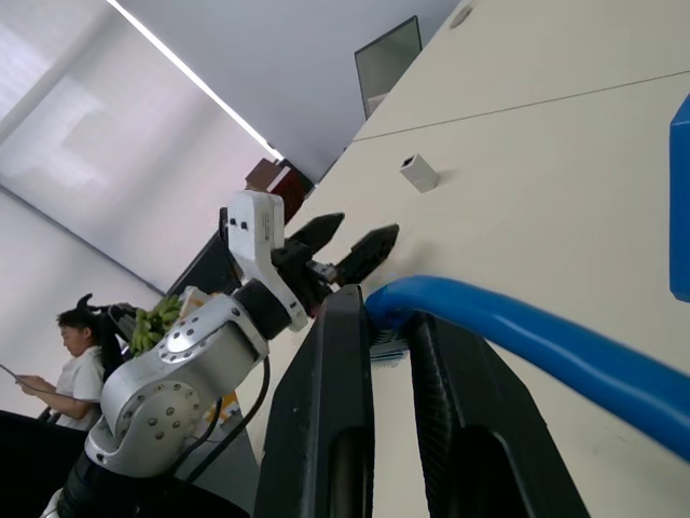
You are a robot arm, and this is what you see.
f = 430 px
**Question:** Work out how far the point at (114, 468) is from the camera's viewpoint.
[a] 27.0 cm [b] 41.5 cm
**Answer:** a

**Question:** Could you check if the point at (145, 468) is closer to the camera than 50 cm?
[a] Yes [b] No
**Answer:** a

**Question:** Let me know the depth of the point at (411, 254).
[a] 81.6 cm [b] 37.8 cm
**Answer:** b

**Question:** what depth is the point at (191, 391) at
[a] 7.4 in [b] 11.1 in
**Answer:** b

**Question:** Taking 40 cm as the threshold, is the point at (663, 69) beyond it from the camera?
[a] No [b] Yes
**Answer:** a

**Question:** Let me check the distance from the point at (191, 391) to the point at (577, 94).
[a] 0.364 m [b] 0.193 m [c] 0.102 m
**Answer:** a

